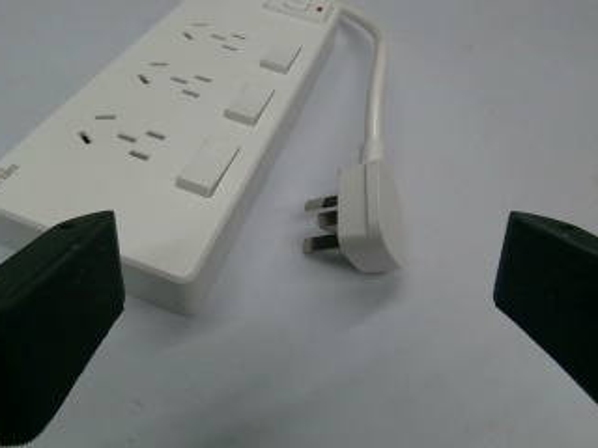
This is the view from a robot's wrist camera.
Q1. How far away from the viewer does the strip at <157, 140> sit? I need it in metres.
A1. From the viewpoint of this photo, the strip at <157, 140> is 0.159 metres away.

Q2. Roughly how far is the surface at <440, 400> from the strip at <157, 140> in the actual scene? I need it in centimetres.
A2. distance from the surface at <440, 400> to the strip at <157, 140> is roughly 14.2 centimetres

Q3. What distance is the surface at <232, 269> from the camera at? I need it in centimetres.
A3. The distance from the camera to the surface at <232, 269> is 15.8 centimetres.

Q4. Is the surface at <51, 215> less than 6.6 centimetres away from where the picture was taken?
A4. no

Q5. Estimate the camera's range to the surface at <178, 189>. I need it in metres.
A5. From the viewpoint of this photo, the surface at <178, 189> is 0.146 metres away.

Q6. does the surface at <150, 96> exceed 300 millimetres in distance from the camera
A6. no

